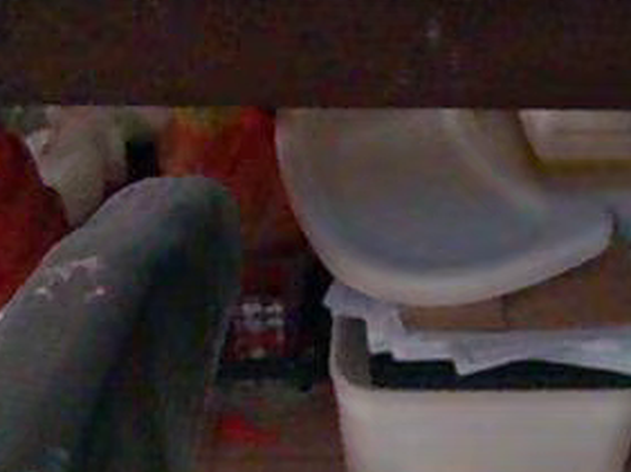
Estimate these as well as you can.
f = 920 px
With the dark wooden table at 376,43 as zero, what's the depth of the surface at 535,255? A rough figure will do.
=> about 17 inches
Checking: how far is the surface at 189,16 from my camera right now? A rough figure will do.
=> about 17 inches
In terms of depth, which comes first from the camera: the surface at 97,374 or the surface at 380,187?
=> the surface at 97,374
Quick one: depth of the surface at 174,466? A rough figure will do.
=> about 3 inches
